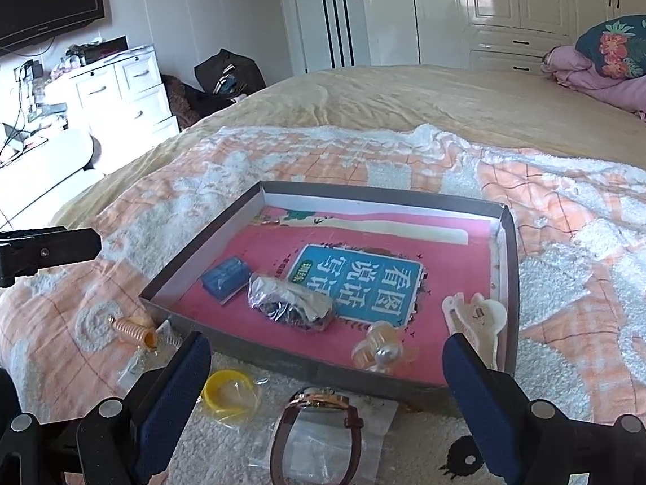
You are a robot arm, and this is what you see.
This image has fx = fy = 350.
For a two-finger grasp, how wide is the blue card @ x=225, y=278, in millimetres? roughly 46 millimetres
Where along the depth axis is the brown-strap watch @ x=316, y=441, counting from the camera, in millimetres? roughly 191 millimetres
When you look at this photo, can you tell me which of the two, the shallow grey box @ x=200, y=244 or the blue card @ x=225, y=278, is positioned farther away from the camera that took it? the shallow grey box
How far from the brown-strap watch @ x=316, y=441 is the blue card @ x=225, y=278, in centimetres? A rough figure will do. roughly 17 centimetres
